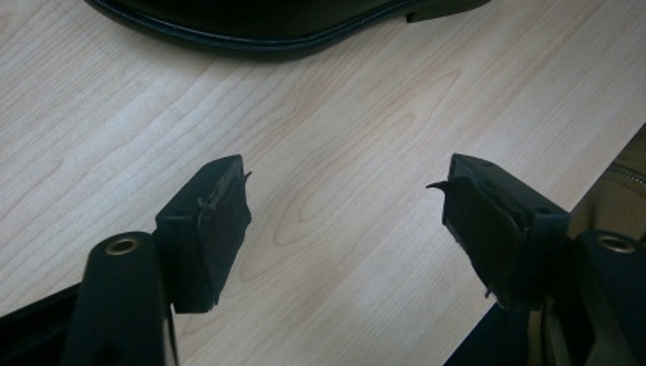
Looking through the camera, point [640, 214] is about 247 millimetres away.
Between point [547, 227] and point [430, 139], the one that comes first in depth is point [547, 227].
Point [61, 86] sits 207 millimetres from the camera.
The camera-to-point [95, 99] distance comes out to 208 millimetres.
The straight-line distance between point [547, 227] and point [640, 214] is 261 millimetres.
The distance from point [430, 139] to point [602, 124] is 135 millimetres.
